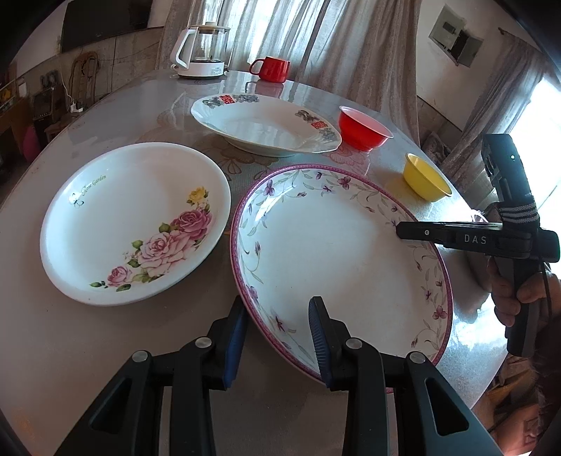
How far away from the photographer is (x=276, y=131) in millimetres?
289

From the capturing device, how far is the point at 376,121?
362 mm

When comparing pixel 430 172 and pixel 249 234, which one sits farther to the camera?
pixel 430 172

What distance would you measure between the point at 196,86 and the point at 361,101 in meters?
1.566

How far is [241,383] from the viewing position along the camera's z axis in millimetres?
102

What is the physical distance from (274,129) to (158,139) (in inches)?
6.55

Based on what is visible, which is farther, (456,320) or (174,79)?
(174,79)

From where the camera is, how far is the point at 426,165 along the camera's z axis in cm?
34.2

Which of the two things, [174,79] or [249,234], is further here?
[174,79]

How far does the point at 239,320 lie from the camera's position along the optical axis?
0.301 feet

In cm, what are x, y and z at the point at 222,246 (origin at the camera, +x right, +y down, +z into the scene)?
(-4.1, 0.1, 15.2)

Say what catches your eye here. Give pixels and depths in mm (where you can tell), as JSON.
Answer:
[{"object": "bench", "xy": [105, 351]}, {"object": "rose plate", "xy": [133, 225], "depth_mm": 134}, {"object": "purple-flowered plate", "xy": [333, 253], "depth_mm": 170}]

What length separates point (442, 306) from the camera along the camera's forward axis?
14.5cm

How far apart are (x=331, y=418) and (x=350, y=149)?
374mm

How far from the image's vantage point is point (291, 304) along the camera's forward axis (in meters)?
0.133

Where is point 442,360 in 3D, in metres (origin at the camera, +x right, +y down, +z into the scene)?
(0.157, 0.110, 0.139)

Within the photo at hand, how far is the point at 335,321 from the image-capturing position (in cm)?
9.4

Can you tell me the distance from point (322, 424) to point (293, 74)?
1.981 m
